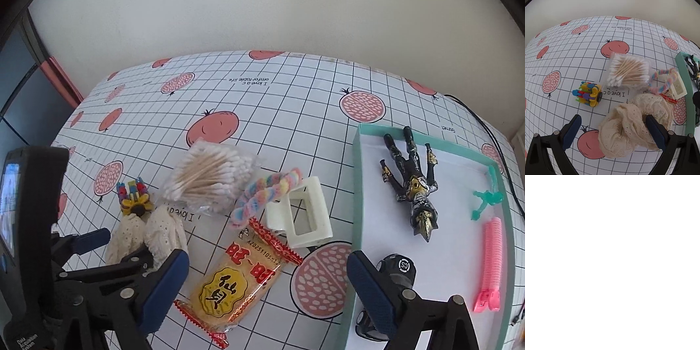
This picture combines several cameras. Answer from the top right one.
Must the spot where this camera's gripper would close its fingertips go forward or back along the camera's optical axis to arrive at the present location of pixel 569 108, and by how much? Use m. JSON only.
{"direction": "forward", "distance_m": 0.020}

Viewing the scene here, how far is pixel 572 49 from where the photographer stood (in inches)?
7.91

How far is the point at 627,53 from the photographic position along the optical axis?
184 mm

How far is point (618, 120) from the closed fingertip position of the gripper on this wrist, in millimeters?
26

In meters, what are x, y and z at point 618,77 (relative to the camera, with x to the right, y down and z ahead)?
(0.011, -0.016, 0.133)

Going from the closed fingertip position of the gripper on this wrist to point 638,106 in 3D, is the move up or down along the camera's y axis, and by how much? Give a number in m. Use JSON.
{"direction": "up", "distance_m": 0.018}

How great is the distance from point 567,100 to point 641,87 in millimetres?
149

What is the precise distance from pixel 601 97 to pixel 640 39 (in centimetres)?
19.7

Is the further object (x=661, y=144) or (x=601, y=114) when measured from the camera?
(x=601, y=114)

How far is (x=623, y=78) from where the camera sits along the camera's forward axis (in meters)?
0.134

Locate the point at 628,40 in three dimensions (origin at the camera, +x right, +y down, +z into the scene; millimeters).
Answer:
(44, -129, 199)

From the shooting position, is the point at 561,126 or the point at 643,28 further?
the point at 643,28

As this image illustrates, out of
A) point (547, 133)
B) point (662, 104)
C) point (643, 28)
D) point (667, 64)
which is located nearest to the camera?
point (662, 104)

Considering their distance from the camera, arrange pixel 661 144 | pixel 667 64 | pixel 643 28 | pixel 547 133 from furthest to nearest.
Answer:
pixel 643 28 → pixel 667 64 → pixel 547 133 → pixel 661 144

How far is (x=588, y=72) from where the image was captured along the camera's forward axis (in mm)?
172

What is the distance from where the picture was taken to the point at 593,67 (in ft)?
0.573

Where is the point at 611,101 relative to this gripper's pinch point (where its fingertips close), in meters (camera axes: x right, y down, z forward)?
(-0.003, -0.018, 0.021)

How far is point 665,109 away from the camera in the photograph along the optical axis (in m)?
0.096

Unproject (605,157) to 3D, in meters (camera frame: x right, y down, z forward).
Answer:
(-0.015, 0.133, 0.114)

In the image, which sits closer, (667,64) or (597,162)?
(597,162)

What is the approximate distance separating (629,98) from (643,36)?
20.0 cm

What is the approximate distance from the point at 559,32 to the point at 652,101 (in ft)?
1.408

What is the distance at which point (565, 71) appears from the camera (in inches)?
6.99

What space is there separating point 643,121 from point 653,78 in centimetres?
9.6

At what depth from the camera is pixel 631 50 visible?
186mm

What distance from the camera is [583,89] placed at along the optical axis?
124 millimetres

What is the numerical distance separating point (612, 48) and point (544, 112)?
0.235 meters
